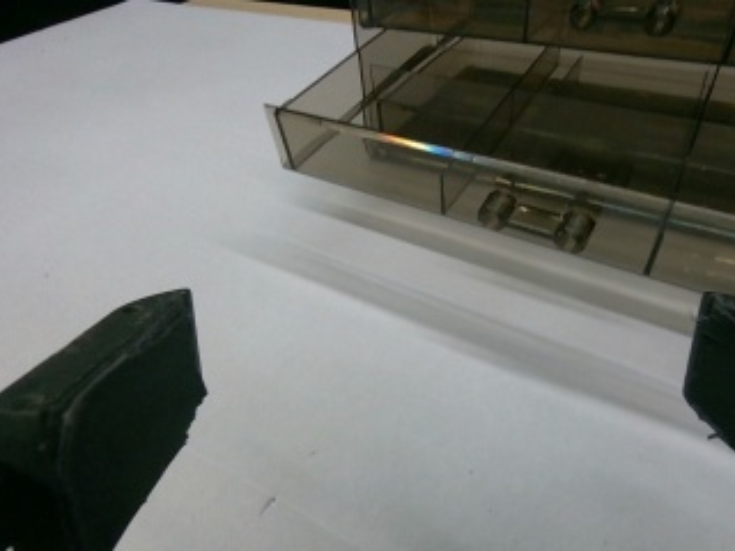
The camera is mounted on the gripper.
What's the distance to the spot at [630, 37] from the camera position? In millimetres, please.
171 millimetres
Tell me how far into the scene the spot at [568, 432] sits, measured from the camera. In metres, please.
0.152 metres
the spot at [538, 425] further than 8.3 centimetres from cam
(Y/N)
Y
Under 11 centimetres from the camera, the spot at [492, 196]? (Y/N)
N
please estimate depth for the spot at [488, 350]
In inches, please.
7.0 inches
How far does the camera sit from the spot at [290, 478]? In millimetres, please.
151 millimetres
